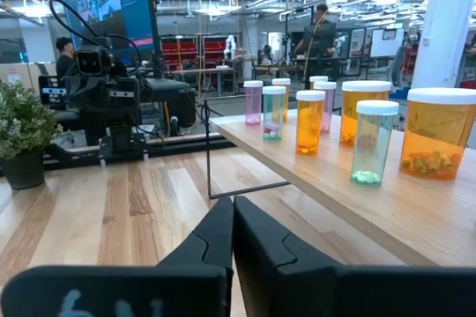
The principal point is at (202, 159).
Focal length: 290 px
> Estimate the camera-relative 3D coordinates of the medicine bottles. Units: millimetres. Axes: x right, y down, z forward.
128, -14, 215
